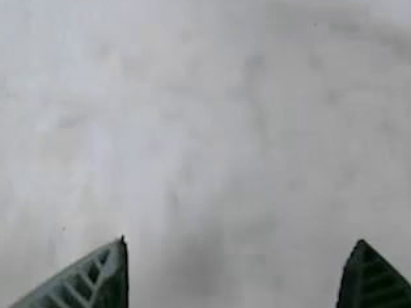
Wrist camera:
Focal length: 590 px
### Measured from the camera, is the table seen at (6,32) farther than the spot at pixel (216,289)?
yes

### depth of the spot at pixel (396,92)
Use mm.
206 millimeters

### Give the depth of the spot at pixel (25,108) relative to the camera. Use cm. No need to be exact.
22 centimeters

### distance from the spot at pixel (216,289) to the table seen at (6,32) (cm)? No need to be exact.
14 centimeters

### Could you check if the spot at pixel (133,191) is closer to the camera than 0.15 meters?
no

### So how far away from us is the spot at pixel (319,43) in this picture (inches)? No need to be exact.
9 inches

